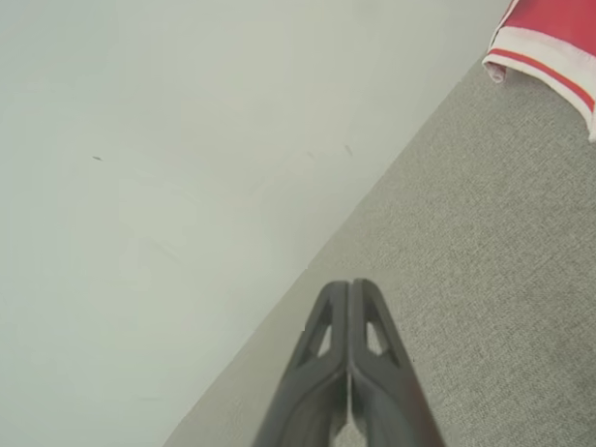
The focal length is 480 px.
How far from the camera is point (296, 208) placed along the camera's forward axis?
0.619m

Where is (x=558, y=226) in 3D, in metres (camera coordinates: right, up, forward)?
(0.127, -0.001, 0.219)

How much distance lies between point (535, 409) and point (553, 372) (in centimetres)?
1.7

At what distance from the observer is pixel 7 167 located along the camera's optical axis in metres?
0.618

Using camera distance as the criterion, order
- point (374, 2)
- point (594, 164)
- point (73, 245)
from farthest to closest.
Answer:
1. point (73, 245)
2. point (374, 2)
3. point (594, 164)

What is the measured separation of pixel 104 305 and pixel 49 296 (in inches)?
2.83

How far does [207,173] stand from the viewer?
606 millimetres

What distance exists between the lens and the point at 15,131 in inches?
23.55

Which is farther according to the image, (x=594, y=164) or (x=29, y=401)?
(x=29, y=401)

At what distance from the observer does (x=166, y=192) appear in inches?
24.35

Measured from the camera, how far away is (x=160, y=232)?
0.642 m

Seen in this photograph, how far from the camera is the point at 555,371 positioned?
0.574ft

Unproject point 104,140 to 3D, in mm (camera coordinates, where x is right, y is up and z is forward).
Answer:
(-220, 93, 599)

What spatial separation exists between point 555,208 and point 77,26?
1.693 ft

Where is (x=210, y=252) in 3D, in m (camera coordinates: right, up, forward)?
(-0.114, -0.038, 0.649)

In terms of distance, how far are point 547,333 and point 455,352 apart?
0.055 metres

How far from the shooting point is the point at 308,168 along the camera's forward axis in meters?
0.597

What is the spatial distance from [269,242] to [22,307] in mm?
357

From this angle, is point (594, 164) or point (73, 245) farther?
point (73, 245)

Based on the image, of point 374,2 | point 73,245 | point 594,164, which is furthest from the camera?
point 73,245

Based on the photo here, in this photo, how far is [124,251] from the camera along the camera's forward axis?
2.151 ft

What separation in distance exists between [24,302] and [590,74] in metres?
0.723

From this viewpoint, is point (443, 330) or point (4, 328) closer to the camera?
point (443, 330)
